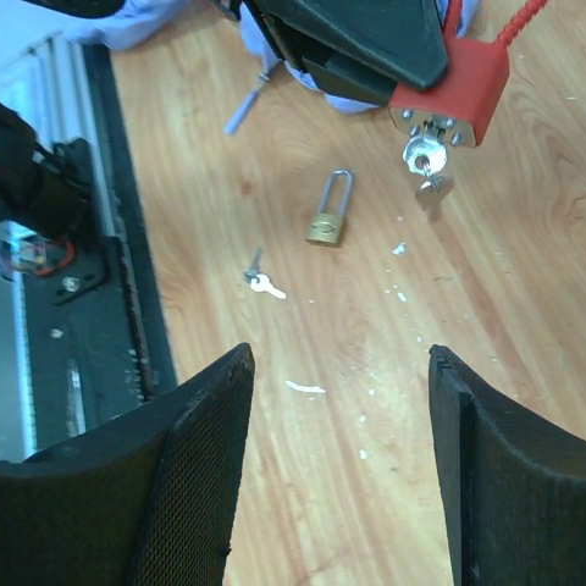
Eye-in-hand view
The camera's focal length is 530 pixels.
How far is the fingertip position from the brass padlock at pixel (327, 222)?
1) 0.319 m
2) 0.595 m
1) 0.319 m
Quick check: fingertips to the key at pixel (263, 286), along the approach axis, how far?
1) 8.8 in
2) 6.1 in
1) 8.8 in
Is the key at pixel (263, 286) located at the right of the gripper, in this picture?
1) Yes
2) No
2) No
